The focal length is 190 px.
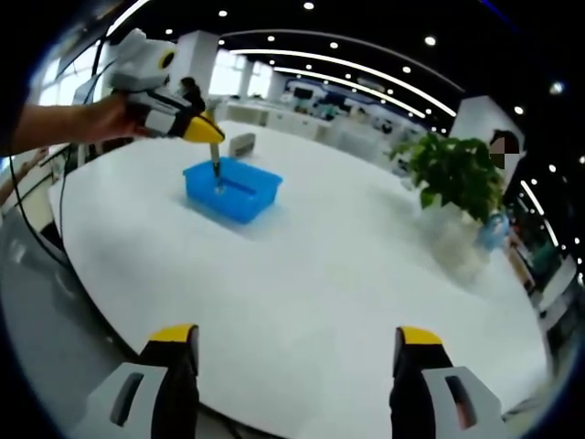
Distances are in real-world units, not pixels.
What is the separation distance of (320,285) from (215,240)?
6.62 inches

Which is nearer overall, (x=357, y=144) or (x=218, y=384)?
(x=218, y=384)

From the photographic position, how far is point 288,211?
1.261 ft

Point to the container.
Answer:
(232, 193)

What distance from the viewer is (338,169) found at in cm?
70.2

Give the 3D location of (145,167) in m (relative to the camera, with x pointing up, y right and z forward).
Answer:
(0.181, -0.421, 0.396)

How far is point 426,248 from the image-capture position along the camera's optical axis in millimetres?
425

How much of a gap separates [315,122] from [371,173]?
2112 mm

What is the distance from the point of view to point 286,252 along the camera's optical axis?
0.293 meters

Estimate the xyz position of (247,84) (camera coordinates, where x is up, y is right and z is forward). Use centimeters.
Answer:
(423.0, -138.6, 417.8)

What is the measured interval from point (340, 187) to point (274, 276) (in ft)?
1.305

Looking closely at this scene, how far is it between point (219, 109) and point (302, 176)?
2.669m

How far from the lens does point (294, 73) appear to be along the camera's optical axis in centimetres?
418.7

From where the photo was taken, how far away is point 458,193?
0.361 m

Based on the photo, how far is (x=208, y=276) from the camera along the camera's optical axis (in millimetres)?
223

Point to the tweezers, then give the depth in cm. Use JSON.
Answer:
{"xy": [216, 166], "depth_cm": 22.4}

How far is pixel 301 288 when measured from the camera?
24.8 cm

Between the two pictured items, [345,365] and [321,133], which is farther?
[321,133]

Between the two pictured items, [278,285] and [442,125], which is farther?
[442,125]
